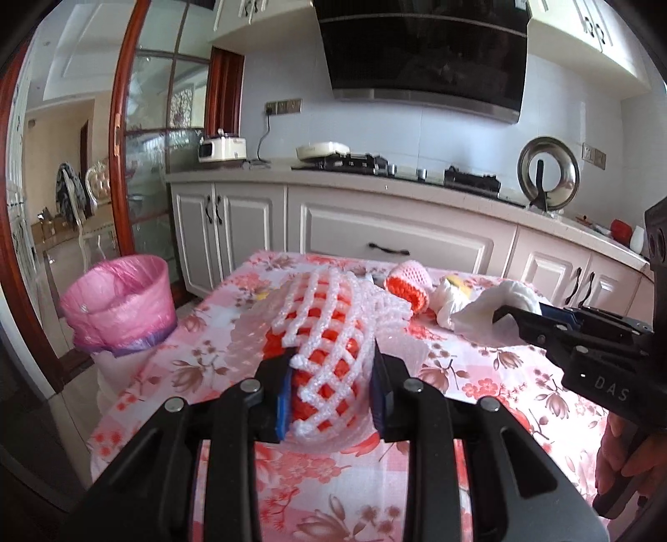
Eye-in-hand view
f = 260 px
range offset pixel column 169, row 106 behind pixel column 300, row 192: 0.213 meters
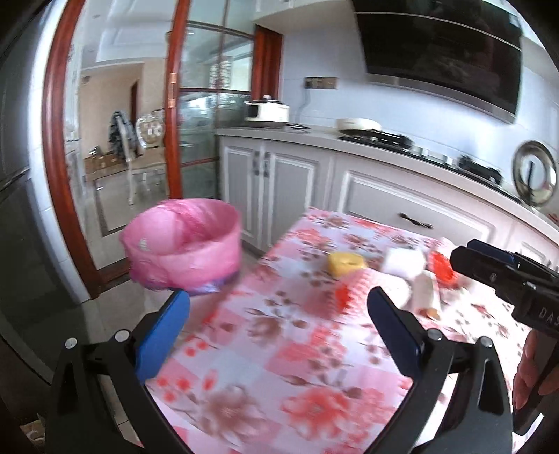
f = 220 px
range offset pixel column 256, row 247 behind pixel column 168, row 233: 0.856 meters
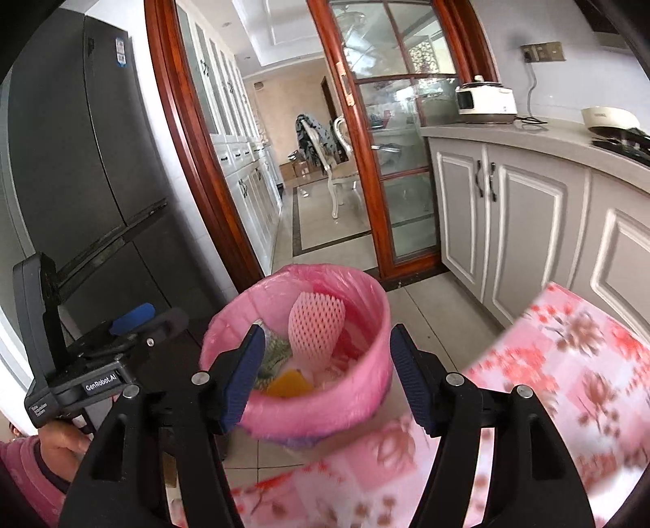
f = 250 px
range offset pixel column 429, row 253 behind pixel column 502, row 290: 0.606 meters
